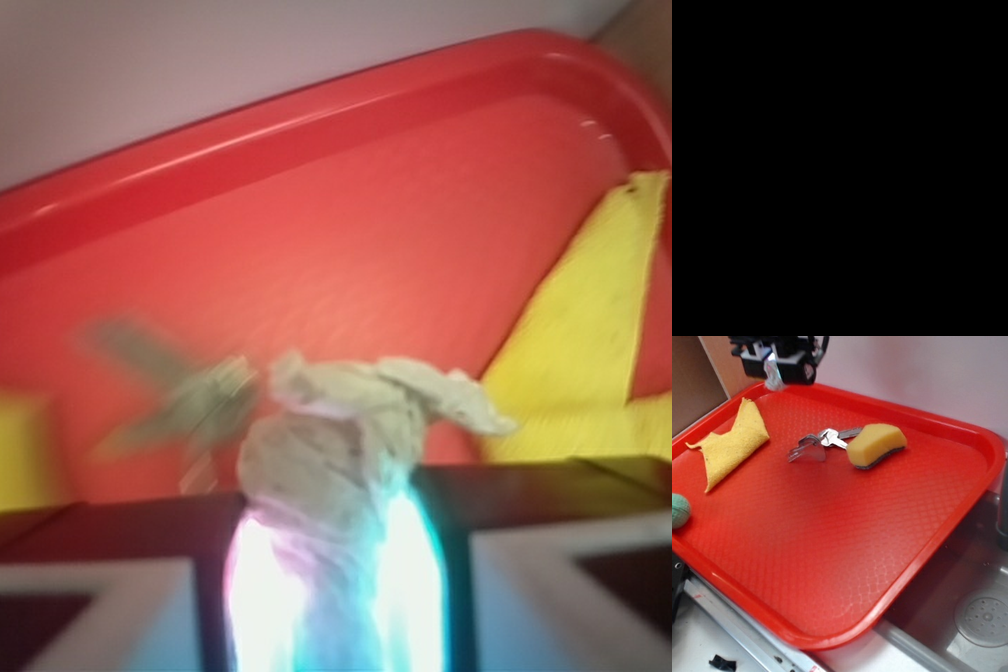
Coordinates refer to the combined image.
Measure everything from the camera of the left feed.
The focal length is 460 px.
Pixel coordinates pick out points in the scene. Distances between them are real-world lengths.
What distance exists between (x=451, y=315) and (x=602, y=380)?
62mm

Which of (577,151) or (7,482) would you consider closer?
(7,482)

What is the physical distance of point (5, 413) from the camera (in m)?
0.137

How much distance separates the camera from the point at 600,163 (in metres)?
0.190

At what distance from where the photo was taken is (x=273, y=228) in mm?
170

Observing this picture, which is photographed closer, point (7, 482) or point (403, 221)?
point (7, 482)

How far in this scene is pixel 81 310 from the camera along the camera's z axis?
15.8 centimetres

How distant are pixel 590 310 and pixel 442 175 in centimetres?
7.7

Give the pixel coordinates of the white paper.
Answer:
(350, 420)

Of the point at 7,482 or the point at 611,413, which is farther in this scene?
the point at 611,413

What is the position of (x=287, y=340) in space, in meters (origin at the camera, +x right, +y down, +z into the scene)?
(-0.018, 0.002, 0.168)

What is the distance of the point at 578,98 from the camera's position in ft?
0.615

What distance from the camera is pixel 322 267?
0.172 metres

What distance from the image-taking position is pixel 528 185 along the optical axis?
0.186 meters

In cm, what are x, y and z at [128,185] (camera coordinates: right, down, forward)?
(-7.0, -5.1, 15.2)

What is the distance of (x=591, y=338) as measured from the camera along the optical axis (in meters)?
0.172

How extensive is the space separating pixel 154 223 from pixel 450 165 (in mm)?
115

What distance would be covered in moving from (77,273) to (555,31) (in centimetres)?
21.1
